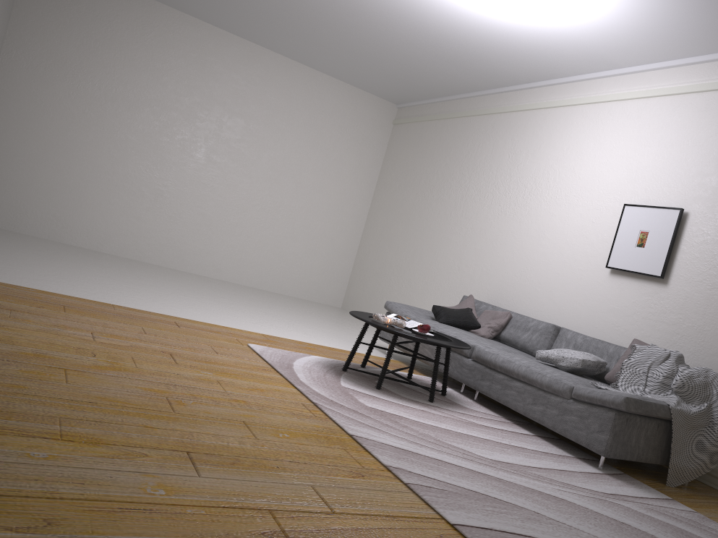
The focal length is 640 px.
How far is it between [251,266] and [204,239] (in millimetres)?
754

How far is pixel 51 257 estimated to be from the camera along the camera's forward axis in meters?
6.56

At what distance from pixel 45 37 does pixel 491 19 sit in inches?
207

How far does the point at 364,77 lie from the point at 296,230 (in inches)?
92.7

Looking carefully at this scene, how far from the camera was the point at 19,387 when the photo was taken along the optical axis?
2572 mm

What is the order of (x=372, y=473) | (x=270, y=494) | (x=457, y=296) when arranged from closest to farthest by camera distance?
1. (x=270, y=494)
2. (x=372, y=473)
3. (x=457, y=296)

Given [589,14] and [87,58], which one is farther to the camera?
[87,58]

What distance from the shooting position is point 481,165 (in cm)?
753

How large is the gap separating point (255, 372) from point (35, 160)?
5380mm

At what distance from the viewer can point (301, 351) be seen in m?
5.12

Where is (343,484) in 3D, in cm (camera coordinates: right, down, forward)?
(-6, 84, 249)

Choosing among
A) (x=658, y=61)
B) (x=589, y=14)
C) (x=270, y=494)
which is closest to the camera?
(x=270, y=494)

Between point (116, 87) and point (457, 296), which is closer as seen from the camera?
point (457, 296)

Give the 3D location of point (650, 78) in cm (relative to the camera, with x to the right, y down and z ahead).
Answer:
(260, -170, 563)

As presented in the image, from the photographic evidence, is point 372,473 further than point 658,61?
No

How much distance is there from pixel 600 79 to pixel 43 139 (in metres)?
6.33

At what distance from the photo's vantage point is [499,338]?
5.95m

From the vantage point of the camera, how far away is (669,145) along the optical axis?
5.28 meters

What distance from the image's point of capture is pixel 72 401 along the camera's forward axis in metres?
2.58

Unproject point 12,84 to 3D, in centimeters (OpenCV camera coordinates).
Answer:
(-400, -213, 757)

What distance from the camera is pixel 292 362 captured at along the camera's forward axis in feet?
14.8

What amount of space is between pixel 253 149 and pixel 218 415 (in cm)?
647

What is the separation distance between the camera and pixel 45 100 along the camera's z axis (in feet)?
25.4
